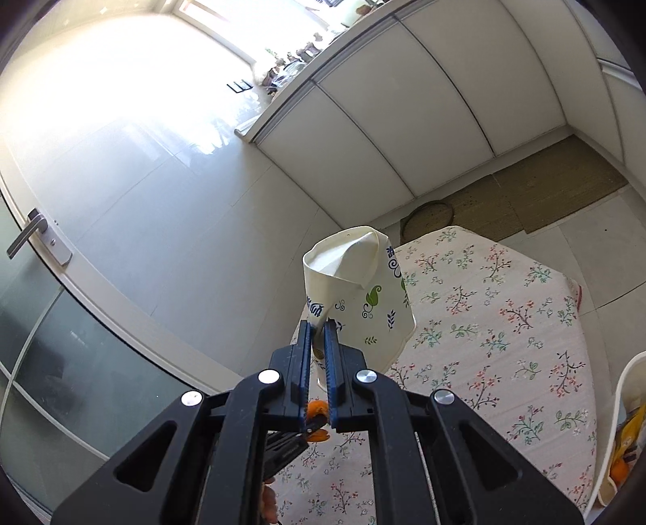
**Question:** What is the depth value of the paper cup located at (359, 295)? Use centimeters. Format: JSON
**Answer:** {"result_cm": 12.2}

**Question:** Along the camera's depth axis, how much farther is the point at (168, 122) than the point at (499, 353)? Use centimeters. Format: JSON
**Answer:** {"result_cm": 46.8}

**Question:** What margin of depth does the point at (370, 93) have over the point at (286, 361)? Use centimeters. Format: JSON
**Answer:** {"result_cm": 61.9}

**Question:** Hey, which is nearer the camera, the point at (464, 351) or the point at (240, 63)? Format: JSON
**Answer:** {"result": "point at (464, 351)"}

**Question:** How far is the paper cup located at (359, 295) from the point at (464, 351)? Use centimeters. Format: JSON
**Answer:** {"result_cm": 26.8}

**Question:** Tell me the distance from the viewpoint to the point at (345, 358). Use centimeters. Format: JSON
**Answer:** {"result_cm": 8.6}

